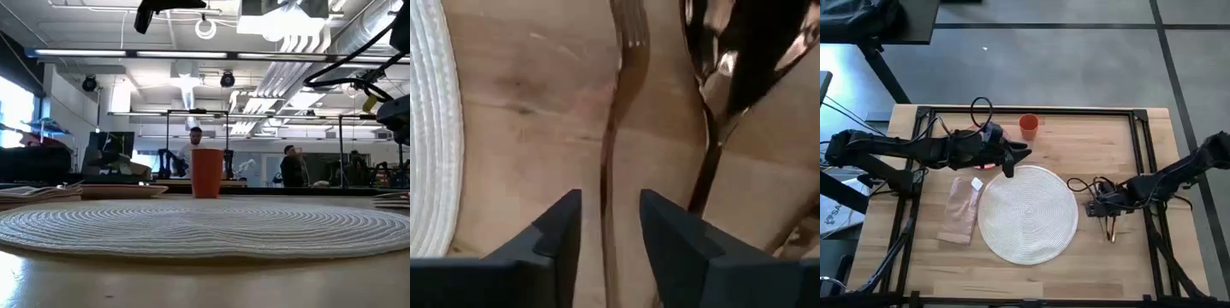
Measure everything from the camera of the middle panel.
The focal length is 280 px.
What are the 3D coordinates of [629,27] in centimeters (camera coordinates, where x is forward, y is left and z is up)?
(9.1, -0.5, 4.1)

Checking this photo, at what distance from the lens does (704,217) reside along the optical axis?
0.360ft

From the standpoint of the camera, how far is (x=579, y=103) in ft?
0.340

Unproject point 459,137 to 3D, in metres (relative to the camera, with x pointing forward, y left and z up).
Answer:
(0.118, 0.070, 0.008)

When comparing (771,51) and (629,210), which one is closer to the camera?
(771,51)

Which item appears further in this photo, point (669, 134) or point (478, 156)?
point (478, 156)

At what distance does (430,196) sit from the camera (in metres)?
0.135

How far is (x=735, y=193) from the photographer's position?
104 mm

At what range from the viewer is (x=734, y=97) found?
0.296ft

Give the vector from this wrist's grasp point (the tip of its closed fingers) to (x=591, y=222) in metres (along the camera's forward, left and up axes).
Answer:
(0.012, 0.010, -0.012)

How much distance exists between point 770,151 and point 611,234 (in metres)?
0.068

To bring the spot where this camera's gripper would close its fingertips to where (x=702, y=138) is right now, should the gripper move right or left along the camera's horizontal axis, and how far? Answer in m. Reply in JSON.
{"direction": "right", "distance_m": 0.030}

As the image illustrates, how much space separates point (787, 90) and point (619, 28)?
0.182ft

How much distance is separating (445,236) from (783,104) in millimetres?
166

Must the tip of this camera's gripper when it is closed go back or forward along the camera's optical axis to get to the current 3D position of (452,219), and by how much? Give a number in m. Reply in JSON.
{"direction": "forward", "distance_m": 0.028}

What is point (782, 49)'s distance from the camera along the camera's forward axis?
83mm

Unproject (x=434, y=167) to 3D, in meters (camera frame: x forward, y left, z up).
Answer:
(0.129, 0.089, -0.007)

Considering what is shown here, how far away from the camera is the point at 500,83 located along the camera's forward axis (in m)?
0.107

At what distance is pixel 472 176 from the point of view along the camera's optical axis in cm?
12.6

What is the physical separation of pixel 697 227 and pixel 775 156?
4.2 centimetres

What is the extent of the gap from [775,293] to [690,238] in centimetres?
2.7

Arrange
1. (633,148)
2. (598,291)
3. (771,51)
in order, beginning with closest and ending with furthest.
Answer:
(771,51), (633,148), (598,291)

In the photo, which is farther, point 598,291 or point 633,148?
point 598,291

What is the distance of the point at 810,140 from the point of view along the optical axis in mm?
93

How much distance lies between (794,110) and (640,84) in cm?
4.8

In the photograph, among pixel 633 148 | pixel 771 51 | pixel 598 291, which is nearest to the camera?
pixel 771 51

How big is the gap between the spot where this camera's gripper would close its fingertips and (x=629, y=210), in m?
0.010
